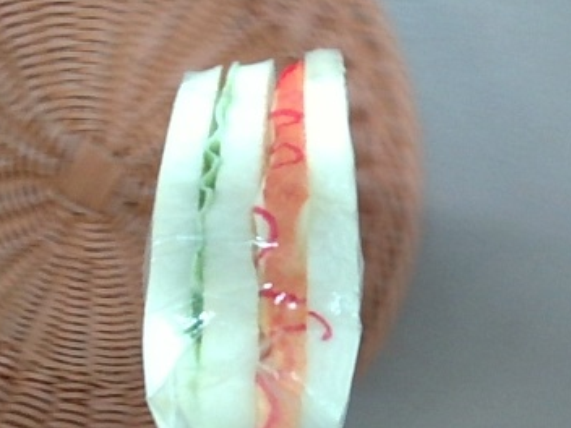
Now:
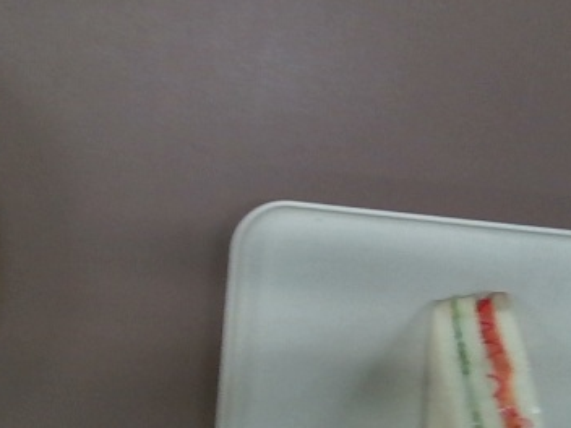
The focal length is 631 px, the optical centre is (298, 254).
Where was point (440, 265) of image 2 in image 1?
out of view
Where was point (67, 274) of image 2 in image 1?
[492, 313]
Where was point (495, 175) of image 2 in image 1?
out of view
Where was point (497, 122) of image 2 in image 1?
out of view
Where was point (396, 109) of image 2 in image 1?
out of view
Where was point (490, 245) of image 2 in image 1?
out of view
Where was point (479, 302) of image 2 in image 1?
out of view
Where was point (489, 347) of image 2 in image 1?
out of view
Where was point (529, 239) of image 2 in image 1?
out of view
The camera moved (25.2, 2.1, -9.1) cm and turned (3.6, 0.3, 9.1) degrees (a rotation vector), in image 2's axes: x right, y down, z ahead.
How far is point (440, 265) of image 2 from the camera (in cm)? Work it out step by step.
Same point in image 1: out of view, so can't triangulate
Depth ≈ 40.1 cm
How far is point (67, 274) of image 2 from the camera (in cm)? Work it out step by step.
Same point in image 1: (492, 313)
Lens distortion: small
Corrected for the turn = (492, 313) rotated by (-3.6, -0.3, -9.1) degrees = (500, 322)
Shift in x = 500 - 67 = 433 px
Pixels from centre = 500 - 298 = 202 px
Depth = (focal length × move right - pixels from centre × move ahead) / shift = (631 × 25.2 - 202 × (-9.1)) / 433 = (15901.2 - (-1838.2)) / 433 = 17739.4 / 433 = 41.0 cm
